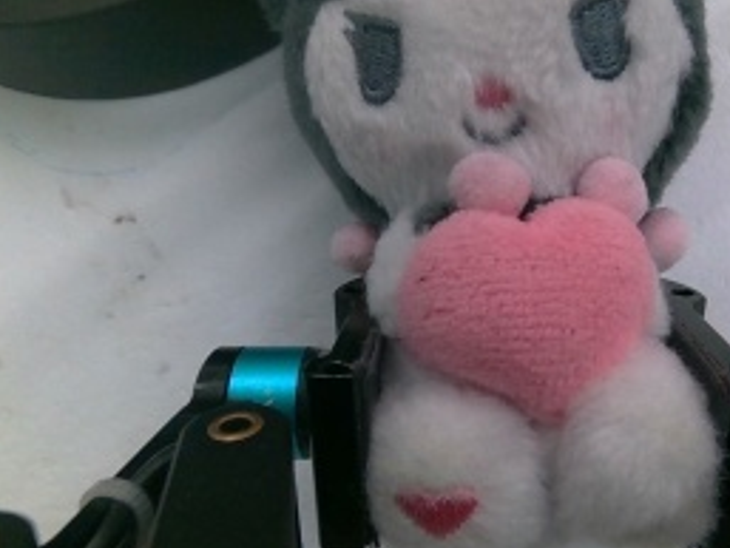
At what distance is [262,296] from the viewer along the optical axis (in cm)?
14.0

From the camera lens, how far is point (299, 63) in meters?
0.075

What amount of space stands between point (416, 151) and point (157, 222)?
95mm

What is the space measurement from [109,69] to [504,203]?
0.112 meters

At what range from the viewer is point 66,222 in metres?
0.152

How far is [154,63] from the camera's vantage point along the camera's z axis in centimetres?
14.4

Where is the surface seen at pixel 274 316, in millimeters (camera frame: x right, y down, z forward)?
(-19, 9, 138)

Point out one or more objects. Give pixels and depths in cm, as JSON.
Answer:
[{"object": "small plush toy", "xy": [521, 237], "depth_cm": 5.8}]

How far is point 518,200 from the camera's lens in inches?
2.52

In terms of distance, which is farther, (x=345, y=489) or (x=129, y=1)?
(x=129, y=1)

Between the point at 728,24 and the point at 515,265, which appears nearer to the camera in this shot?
the point at 515,265

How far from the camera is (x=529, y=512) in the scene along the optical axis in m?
0.055

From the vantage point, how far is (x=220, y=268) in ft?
0.469

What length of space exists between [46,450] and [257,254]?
0.200 feet

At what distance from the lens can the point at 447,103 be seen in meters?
0.065

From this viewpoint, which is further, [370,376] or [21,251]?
[21,251]

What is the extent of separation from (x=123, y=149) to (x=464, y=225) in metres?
0.117

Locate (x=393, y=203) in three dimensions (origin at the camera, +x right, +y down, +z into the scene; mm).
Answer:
(4, -8, 73)
